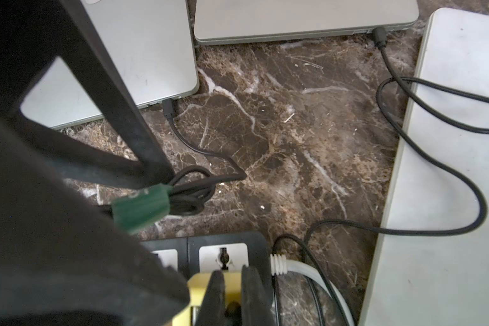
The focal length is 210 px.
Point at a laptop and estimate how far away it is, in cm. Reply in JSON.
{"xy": [255, 5], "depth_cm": 21.7}
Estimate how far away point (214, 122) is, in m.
0.205
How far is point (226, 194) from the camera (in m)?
0.187
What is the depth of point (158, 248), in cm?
15.3
